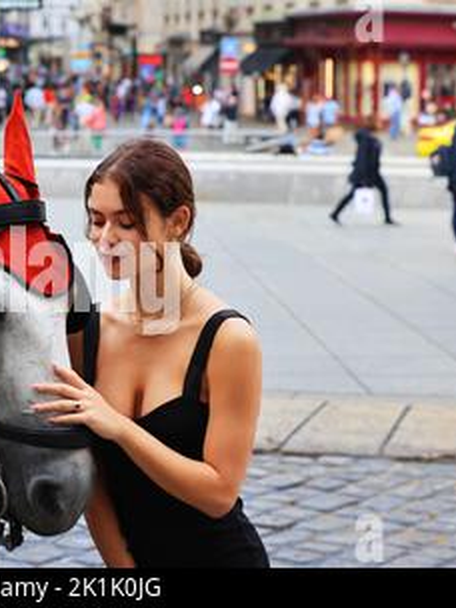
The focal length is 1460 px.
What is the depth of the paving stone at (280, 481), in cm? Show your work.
Opposite edges: (255, 482), (306, 481)
Physical span ≈ 26.3 cm
Span in the image = √((306 − 255)² + (482 − 481)²) = 51 px
Depth = focal length × physical span ÷ span in the image = 1460 × 26.3 ÷ 51 = 752.9 cm
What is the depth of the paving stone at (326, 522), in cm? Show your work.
Opposite edges: (296, 523), (356, 523)
Physical span ≈ 28.1 cm
Span in the image = 356 − 296 = 60 px
Depth = focal length × physical span ÷ span in the image = 1460 × 28.1 ÷ 60 = 683.8 cm
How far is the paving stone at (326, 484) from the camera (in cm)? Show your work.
Opposite edges: (306, 485), (347, 485)
Physical span ≈ 21.5 cm
Span in the image = 347 − 306 = 41 px
Depth = focal length × physical span ÷ span in the image = 1460 × 21.5 ÷ 41 = 765.6 cm
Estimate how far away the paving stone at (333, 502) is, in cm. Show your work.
Opposite edges: (300, 502), (358, 502)
Physical span ≈ 28.9 cm
Span in the image = 358 − 300 = 58 px
Depth = focal length × physical span ÷ span in the image = 1460 × 28.9 ÷ 58 = 727.5 cm
